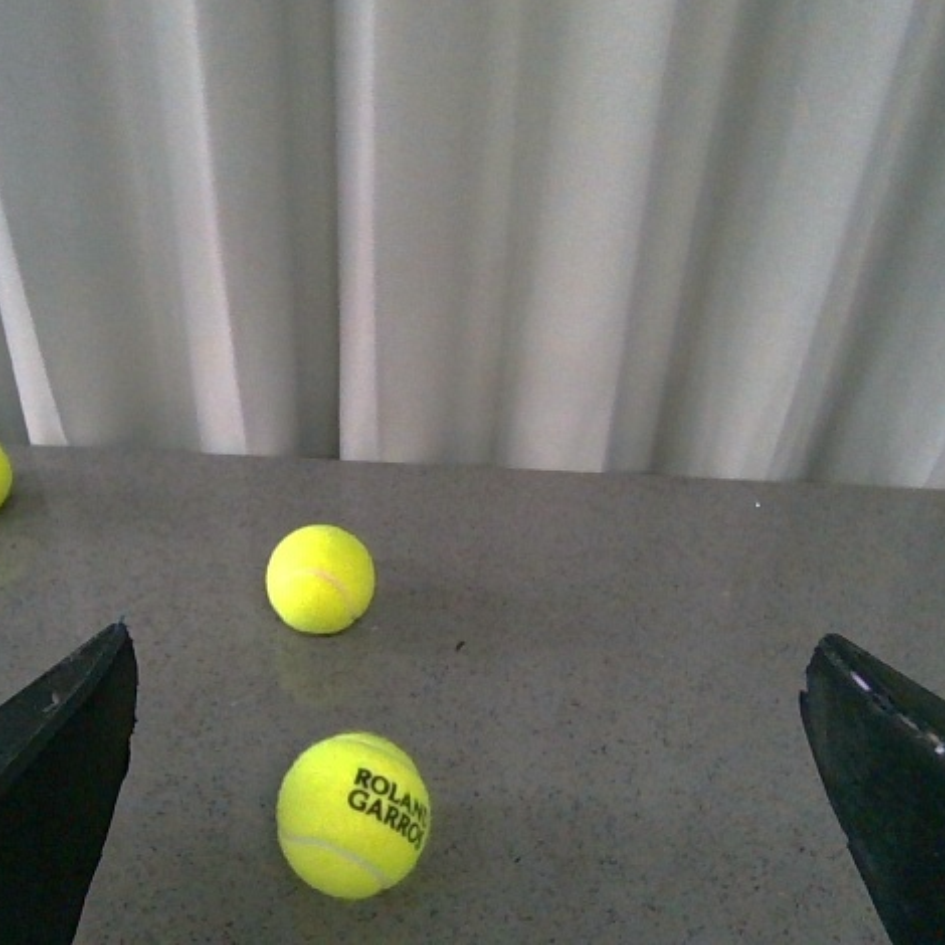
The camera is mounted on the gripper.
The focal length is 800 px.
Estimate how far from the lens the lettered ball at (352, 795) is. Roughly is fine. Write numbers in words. Three hundred thirty-three millimetres
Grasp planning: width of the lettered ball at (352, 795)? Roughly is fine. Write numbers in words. Sixty-five millimetres
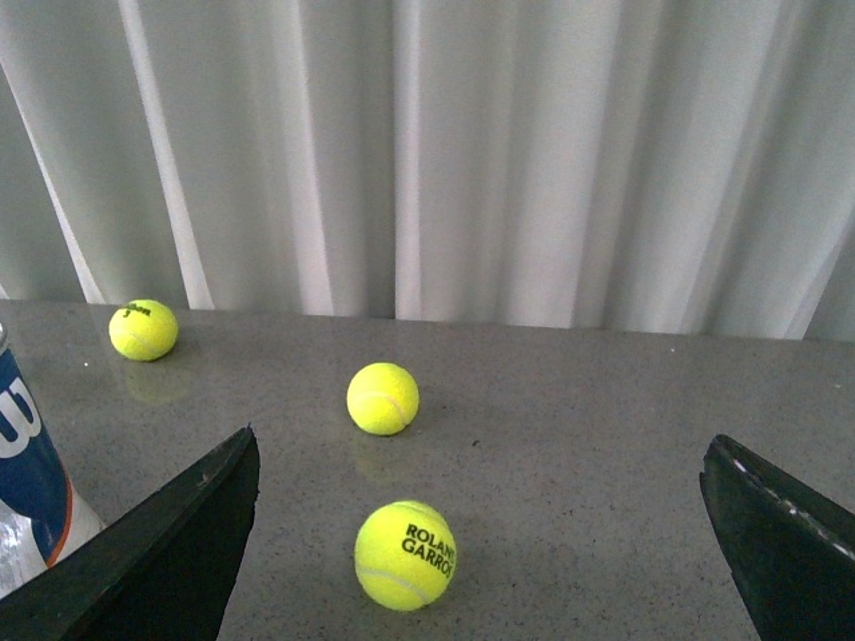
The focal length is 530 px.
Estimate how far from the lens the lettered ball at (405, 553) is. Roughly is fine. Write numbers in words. Three hundred thirty-one millimetres
